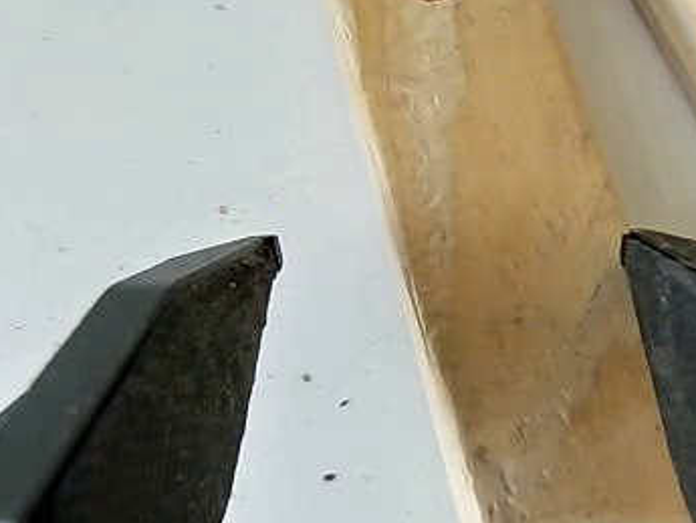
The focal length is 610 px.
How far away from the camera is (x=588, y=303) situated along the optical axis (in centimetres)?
9.4

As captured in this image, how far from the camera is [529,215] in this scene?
100mm

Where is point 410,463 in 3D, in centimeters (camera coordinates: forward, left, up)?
(11.9, -1.2, -3.8)

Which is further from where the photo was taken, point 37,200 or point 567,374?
point 37,200

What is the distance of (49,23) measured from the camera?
14.3cm

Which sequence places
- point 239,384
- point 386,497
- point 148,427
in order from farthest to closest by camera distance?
1. point 386,497
2. point 239,384
3. point 148,427

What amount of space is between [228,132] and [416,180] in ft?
0.164

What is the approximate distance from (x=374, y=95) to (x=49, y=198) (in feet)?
0.243

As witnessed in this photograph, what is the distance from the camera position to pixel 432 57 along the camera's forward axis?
109 mm

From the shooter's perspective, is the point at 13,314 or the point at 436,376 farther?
the point at 13,314

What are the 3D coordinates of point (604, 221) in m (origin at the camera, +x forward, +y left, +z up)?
(0.096, -0.042, 0.007)

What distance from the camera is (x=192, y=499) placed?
78mm

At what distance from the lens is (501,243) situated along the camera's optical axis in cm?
10.1

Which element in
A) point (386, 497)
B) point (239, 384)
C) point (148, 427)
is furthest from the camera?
point (386, 497)

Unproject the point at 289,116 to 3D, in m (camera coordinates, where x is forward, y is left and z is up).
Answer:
(0.135, 0.013, 0.032)

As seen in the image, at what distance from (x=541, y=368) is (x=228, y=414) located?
4.7 cm

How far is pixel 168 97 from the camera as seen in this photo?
0.453ft

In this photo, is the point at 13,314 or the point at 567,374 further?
the point at 13,314

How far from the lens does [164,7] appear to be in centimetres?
14.1

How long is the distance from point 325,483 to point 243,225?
0.175 ft

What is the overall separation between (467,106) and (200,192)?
0.060 metres

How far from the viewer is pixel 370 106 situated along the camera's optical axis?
10.9 centimetres
